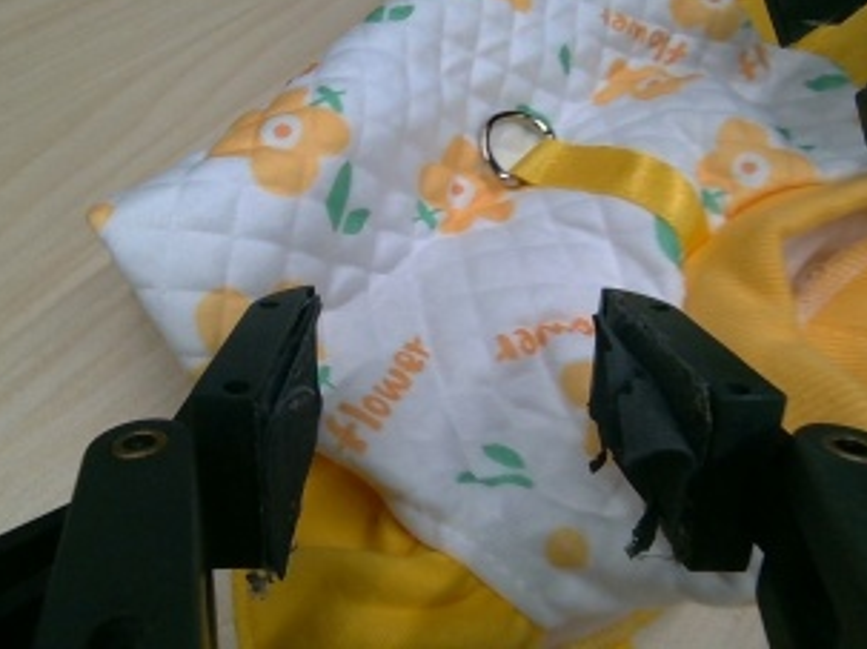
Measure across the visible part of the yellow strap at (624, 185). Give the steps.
Real size ≈ 4.6 cm
Edges: (535, 145), (705, 222)
Apparent size = √((705 - 535)² + (222 - 145)²) = 187 px
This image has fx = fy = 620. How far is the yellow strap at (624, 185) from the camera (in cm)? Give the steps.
Distance = focal length × real size / apparent size = 620 × 4.6 / 187 = 15.3 cm
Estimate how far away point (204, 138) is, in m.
0.185
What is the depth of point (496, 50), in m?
0.164
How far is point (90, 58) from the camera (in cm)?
20.1
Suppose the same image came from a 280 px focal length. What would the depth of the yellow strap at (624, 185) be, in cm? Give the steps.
Distance = focal length × real size / apparent size = 280 × 4.6 / 187 = 6.9 cm
